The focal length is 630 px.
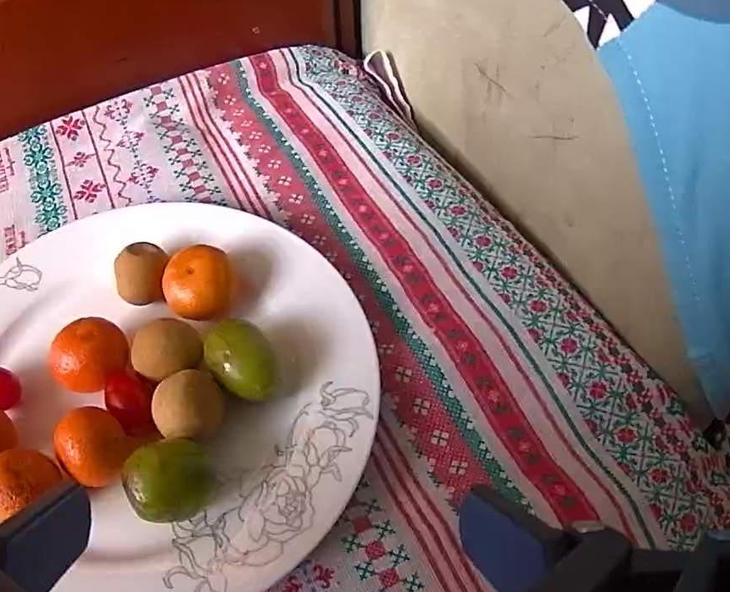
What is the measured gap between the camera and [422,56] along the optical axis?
13.74 inches

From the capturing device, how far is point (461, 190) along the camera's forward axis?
0.313 meters

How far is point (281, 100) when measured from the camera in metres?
0.373

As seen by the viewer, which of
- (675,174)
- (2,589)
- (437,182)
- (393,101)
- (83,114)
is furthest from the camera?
(393,101)

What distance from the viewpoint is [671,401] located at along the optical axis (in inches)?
9.39

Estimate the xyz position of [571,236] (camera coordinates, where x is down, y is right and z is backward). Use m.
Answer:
(-0.028, 0.094, -0.275)

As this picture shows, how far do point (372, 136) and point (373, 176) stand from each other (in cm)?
3.0

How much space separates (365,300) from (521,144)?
10.6cm

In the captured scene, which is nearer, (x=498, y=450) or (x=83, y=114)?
(x=498, y=450)

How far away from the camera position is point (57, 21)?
1.018ft

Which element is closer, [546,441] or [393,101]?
[546,441]

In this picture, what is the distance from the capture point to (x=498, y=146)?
30.8 cm

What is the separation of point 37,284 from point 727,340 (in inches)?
11.72

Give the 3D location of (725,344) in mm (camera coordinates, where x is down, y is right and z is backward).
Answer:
(15, 136, -209)

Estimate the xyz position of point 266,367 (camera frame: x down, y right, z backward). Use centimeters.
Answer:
(2.6, -3.6, -22.8)

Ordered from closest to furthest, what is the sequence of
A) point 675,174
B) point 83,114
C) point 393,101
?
point 675,174
point 83,114
point 393,101

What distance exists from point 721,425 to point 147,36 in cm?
38.2

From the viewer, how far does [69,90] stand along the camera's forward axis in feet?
1.132

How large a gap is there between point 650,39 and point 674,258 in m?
0.077

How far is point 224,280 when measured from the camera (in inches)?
10.02

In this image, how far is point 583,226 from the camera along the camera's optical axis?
0.867 feet

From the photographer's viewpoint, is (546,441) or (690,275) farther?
(546,441)

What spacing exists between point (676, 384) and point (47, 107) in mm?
375
